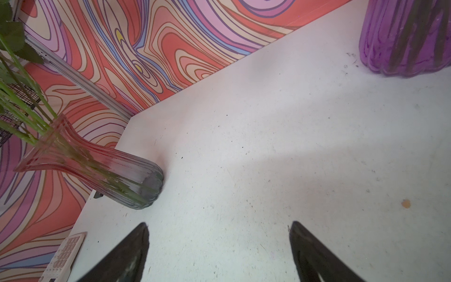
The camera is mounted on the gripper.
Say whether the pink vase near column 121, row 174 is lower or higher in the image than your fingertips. In the image, the pink vase near column 121, row 174 appears higher than the fingertips.
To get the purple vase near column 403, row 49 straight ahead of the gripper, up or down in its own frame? For pointing at the purple vase near column 403, row 49, the required vertical shift in the gripper frame is up.
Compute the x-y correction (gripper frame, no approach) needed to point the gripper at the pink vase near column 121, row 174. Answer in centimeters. To center the pink vase near column 121, row 174 on the tool axis, the gripper moves 18.0 centimeters to the left and 10.5 centimeters down.
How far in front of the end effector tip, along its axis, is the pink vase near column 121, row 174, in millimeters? 185 millimeters ahead.
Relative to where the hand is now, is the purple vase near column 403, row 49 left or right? From what I can see, right.
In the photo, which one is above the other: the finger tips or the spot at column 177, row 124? The spot at column 177, row 124 appears above the finger tips in the photo.
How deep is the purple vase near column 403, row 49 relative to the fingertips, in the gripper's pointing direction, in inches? 5.7 inches in the pointing direction.
